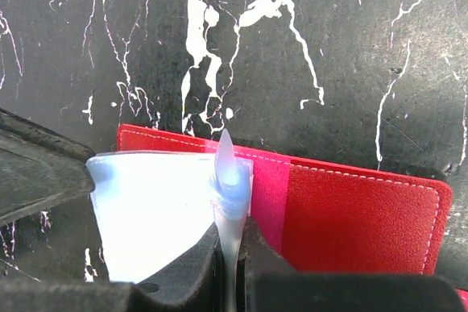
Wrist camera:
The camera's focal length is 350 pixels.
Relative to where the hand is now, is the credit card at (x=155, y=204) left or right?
left
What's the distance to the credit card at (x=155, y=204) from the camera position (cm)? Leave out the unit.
16.1
